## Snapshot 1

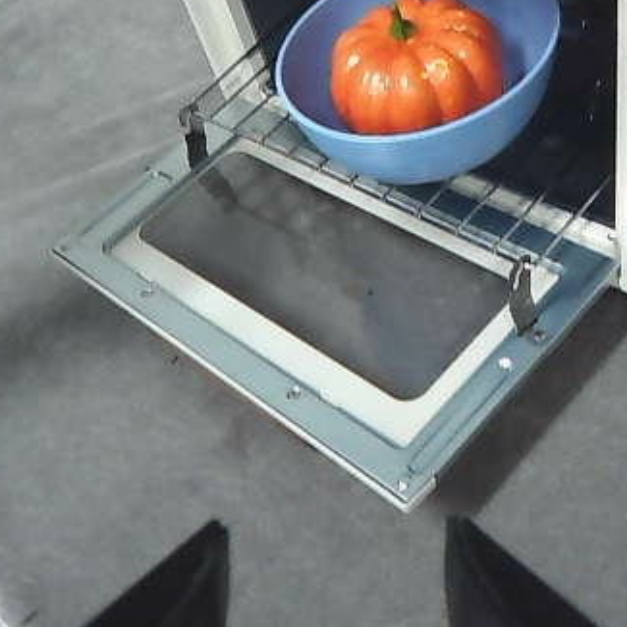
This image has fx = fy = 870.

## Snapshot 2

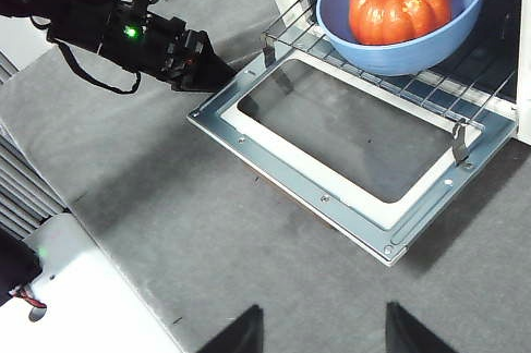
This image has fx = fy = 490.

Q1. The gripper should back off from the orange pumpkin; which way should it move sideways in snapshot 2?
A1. Left.

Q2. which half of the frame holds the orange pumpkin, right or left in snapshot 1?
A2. Right.

